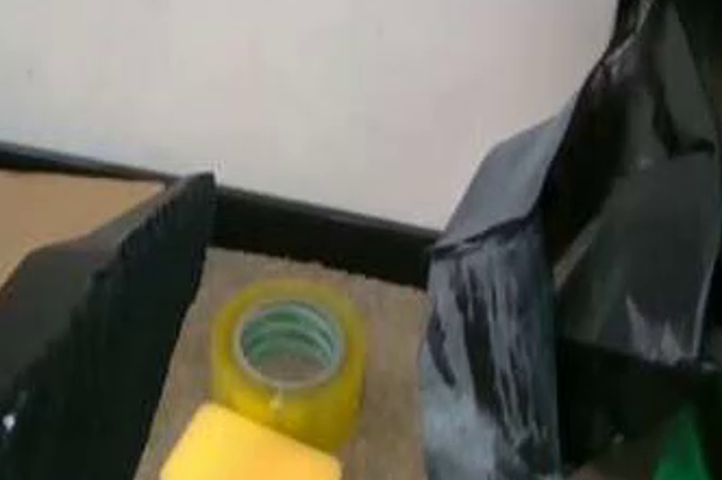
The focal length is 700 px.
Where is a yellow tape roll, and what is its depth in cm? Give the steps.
Position in the image: (288, 337)
Edges: (211, 340), (361, 377)
Span in pixels = √((361 − 211)² + (377 − 340)²) = 154 px
Actual span ≈ 11.8 cm
Depth = focal length × actual span / span in pixels = 700 × 11.8 / 154 = 53.6 cm
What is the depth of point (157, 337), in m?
0.104
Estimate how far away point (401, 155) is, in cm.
64.9
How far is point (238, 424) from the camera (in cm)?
50.8
